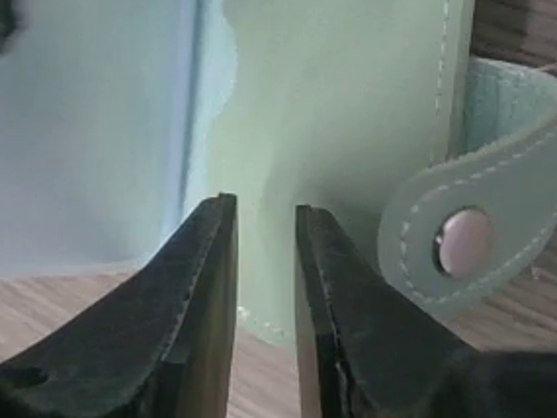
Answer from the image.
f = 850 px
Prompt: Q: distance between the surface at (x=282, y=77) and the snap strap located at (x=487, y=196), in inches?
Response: Roughly 2.0 in

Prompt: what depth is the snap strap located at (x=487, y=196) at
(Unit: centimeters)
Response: Roughly 11.9 cm

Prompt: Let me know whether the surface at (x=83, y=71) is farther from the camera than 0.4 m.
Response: No

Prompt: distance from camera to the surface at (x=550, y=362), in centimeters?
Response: Roughly 3.5 cm

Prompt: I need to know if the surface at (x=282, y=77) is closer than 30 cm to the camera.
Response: Yes

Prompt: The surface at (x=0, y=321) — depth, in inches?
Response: Roughly 9.5 in

